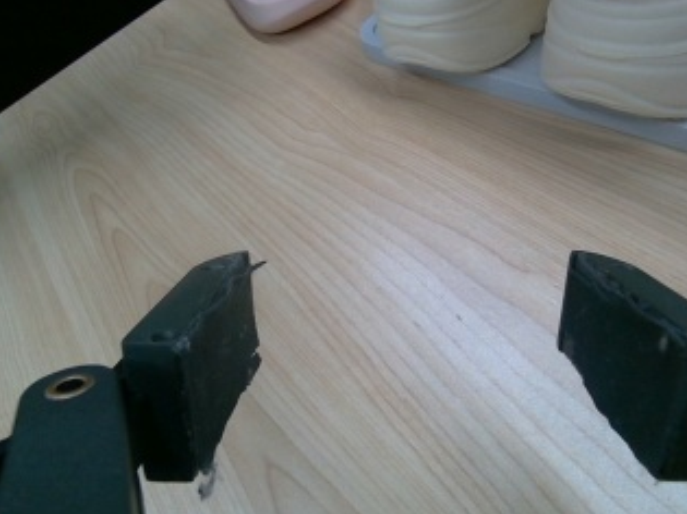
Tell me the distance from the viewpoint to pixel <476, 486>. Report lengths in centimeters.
15.7 centimeters.
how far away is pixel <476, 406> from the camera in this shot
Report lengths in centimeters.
17.1 centimeters.
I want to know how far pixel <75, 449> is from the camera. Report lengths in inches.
2.2 inches.
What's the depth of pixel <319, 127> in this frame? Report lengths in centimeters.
29.0 centimeters.
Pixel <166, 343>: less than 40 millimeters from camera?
No.
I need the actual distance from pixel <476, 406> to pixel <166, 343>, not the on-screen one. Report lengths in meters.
0.134 meters.
